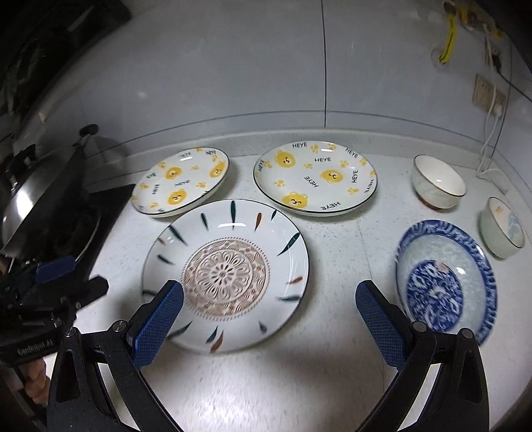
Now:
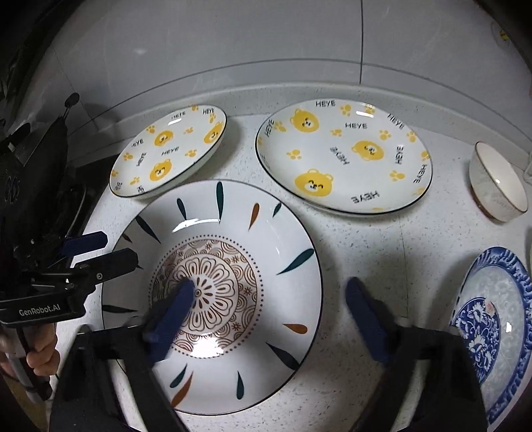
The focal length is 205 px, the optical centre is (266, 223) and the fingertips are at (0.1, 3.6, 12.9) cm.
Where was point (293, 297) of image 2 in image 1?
[290, 266]
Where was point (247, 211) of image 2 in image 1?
[253, 218]
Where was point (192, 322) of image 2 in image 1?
[220, 294]
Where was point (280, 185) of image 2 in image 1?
[273, 200]
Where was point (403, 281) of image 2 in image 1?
[363, 255]
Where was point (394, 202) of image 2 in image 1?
[350, 206]
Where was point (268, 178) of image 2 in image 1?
[265, 197]
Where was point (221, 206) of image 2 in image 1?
[234, 217]
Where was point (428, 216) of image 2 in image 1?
[379, 214]
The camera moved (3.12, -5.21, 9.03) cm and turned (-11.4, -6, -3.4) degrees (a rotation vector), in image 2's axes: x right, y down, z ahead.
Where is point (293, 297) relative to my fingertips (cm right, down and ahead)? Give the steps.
Match in image 1: (290, 266)
Lens distortion: small
Corrected for the turn = (290, 266) rotated by (11.4, 6, 3.4) degrees = (310, 227)
Shift in y = 227 - 297 = -70 px
Pixels from centre = 227 - 223 = 4 px
Depth = (focal length · move down - pixels from centre · move ahead) / shift = (205 · (-5.21) - 4 · 9.03) / (-70) = (-1068.05 - 36.12) / (-70) = -1104.17 / (-70) = 15.8 cm
Right of the camera ≈ 2.2 cm
Down from the camera ≈ 6.0 cm
Offset = (right, down, depth) - fingertips = (2.2, 6.0, 15.8) - (0.1, 3.6, 12.9) = (2.1, 2.4, 2.9) cm
If I closed now, would that point be between the fingertips? no
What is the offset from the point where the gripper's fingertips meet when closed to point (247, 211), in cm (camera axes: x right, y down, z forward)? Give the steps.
Match in image 1: (253, 218)
Lens distortion: small
Corrected for the turn = (253, 218) rotated by (11.4, 6, 3.4) degrees = (276, 176)
Shift in y = 176 - 211 = -35 px
Pixels from centre = 176 - 223 = -47 px
Depth = (focal length · move down - pixels from centre · move ahead) / shift = (205 · (-5.21) - (-47) · 9.03) / (-35) = (-1068.05 - (-424.41)) / (-35) = -643.64 / (-35) = 18.4 cm
Right of the camera = (x - centre x) · depth / focal length = (247 - 266) · 18.4 / 205 = -1.7 cm
Down from the camera = (y - centre y) · depth / focal length = (211 - 223) · 18.4 / 205 = -1.1 cm
Offset = (right, down, depth) - fingertips = (-1.7, -1.1, 18.4) - (0.1, 3.6, 12.9) = (-1.8, -4.7, 5.5) cm
If I closed now, would that point be between the fingertips? no
